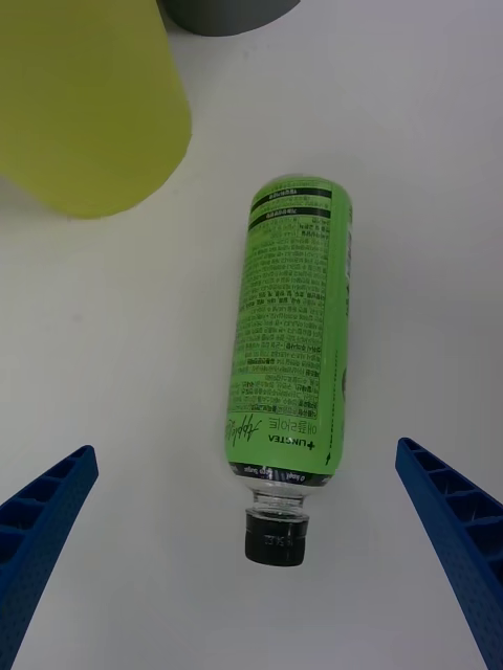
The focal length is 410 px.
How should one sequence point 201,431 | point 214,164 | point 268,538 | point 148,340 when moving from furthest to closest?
point 214,164
point 148,340
point 201,431
point 268,538

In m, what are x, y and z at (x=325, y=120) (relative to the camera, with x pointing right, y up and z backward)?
(0.058, 0.167, -0.315)

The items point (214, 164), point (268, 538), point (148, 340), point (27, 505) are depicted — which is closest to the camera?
point (27, 505)

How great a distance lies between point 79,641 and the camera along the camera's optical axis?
0.791ft

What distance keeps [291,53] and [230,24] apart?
6.4cm

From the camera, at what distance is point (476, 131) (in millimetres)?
281

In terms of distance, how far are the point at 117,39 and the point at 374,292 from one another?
211mm

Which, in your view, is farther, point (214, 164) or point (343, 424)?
point (214, 164)

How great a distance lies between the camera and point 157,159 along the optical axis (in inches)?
12.31

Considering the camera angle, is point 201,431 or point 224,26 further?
point 224,26

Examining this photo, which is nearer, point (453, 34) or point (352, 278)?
point (352, 278)

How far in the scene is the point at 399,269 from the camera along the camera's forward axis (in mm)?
264

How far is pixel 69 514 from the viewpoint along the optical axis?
0.391ft

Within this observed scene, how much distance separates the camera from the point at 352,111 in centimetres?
31.2

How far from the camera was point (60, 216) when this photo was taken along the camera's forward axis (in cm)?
34.9

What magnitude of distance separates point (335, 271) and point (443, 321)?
0.263 ft

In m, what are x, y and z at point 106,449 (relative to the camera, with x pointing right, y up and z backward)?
(-0.096, -0.075, -0.275)

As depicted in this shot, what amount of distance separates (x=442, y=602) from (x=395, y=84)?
1.126 ft

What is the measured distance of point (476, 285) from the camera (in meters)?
0.249

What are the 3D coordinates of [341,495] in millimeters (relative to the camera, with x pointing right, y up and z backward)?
(51, -89, -231)

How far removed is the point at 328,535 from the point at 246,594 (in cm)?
5.6

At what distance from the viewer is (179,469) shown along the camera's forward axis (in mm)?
258

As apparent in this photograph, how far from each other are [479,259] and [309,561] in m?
0.206
